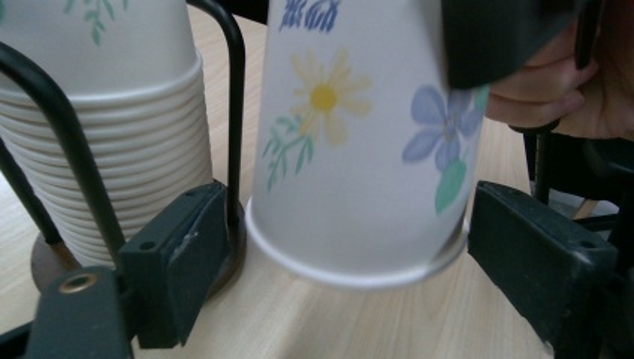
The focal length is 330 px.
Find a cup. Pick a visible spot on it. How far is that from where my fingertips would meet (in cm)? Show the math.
Where the fingertips would meet: at (344, 201), depth: about 11.4 cm
Cup: at (368, 138), depth: about 6.8 cm
Ahead = object depth - fingertip depth = 6.8 - 11.4 = -4.6 cm
Right of the fingertips: about 0.1 cm
Down from the fingertips: about -1.6 cm
Straight-line distance = sqrt(ahead^2 + right^2 + down^2) = sqrt((-4.6)^2 + 0.1^2 + (-1.6)^2) = 4.9 cm
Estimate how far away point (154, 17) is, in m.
0.097
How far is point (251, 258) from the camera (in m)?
0.196
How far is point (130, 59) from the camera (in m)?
0.097
